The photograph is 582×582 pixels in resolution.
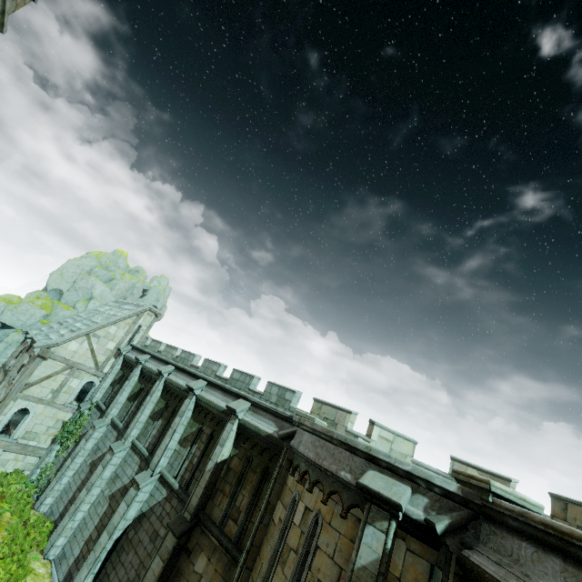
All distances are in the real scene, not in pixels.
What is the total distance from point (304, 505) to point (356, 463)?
190cm

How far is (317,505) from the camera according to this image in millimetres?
6590

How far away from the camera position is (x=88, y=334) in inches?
842

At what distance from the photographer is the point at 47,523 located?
15.1m

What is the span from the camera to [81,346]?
21125mm

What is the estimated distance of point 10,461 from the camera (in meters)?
18.4

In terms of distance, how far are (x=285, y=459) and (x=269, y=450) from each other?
2.74m

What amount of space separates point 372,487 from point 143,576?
10.5m

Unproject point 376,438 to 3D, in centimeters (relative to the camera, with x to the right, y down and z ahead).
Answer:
(392, 673, 1326)

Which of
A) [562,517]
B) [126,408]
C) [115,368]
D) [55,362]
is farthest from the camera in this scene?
[115,368]

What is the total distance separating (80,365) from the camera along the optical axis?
21016 millimetres

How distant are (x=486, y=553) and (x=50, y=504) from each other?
871 inches

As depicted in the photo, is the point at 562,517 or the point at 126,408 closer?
the point at 562,517

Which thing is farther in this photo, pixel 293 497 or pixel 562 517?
pixel 562 517

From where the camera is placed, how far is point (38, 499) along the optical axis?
1666 centimetres

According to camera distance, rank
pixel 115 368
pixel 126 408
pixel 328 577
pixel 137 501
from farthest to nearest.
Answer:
1. pixel 115 368
2. pixel 126 408
3. pixel 137 501
4. pixel 328 577

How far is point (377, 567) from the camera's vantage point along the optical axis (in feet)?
16.4

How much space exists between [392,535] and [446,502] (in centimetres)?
112

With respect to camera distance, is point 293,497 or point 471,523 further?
point 293,497

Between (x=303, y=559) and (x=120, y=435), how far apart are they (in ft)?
50.5

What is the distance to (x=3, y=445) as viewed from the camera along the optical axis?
18109 mm

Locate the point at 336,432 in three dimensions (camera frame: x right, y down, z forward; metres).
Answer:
(1.05, 3.31, 6.82)

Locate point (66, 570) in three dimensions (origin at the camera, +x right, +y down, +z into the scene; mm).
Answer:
(-9966, 12432, 12938)
